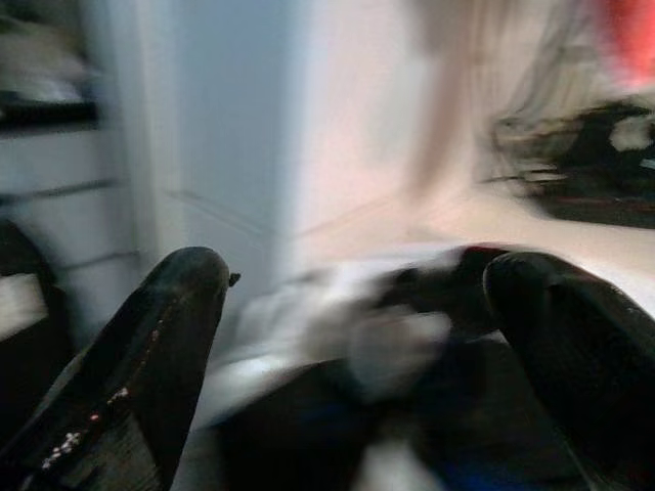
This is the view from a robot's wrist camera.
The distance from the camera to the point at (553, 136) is 65.9 centimeters.
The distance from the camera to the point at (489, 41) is 43.5 centimeters.
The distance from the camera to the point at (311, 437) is 14.2 centimeters.
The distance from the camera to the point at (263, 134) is 27.9 centimeters.
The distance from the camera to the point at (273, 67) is 25.7 centimeters.
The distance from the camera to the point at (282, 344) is 21.3 centimeters.
